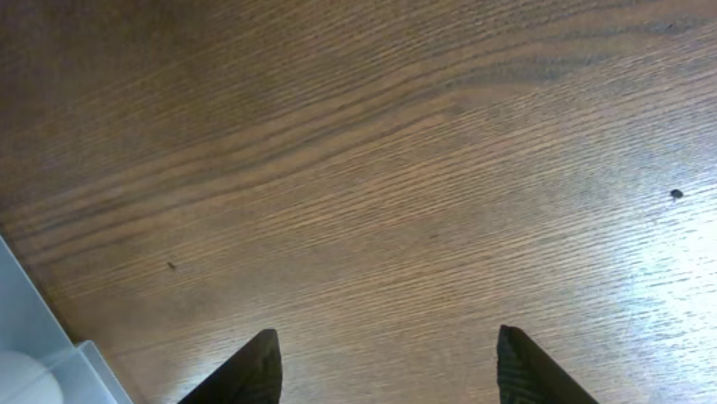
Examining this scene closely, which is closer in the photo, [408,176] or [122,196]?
[408,176]

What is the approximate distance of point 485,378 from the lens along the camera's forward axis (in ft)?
0.778

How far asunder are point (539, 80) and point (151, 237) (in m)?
0.216

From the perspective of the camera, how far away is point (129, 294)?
10.44 inches

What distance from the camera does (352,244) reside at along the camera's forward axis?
0.746ft

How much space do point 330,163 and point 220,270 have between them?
0.089 metres

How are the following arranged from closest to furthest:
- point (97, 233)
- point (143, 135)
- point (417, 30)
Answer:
point (417, 30)
point (143, 135)
point (97, 233)

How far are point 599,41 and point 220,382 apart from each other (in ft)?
0.618

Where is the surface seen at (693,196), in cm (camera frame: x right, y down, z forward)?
(15.0, -0.2, 18.8)

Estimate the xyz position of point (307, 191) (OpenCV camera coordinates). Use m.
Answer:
(-0.025, -0.006, 0.223)

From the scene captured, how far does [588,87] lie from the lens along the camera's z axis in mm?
183

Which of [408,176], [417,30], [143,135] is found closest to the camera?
[417,30]

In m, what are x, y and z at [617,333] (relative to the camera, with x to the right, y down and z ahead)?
(0.130, 0.066, 0.215)

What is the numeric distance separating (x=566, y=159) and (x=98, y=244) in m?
0.255

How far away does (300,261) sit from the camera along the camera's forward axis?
0.236 meters

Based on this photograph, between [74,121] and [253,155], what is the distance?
0.329 feet

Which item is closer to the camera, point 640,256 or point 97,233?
point 640,256

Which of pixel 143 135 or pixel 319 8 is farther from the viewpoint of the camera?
pixel 143 135

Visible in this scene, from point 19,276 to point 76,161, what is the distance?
87 millimetres

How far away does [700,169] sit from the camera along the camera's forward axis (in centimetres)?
18.4

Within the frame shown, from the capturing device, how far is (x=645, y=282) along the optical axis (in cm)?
20.4

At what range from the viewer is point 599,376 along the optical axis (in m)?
0.224

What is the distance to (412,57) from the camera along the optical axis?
194 mm
